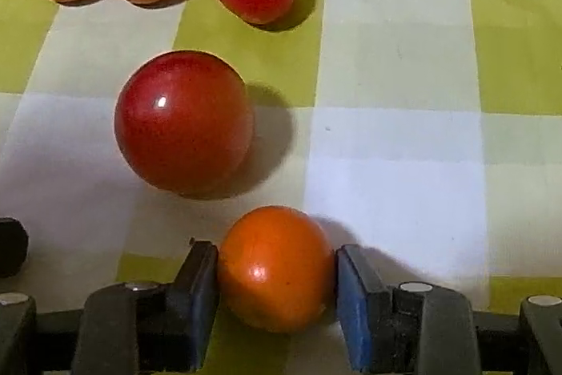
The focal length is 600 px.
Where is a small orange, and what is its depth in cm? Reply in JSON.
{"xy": [274, 268], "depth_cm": 12.7}
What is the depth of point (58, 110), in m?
0.209
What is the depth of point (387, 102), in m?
0.196
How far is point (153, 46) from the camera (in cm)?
22.1
